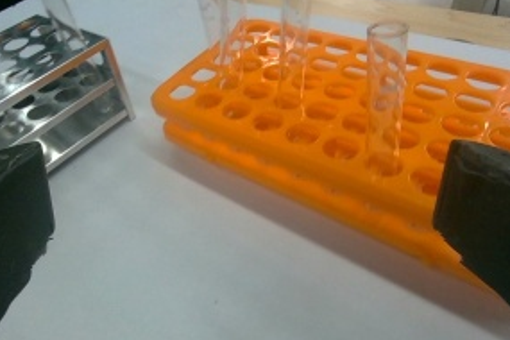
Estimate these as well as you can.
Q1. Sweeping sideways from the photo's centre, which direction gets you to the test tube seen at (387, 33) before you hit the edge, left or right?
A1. Right

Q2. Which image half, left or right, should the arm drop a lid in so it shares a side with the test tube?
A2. Right

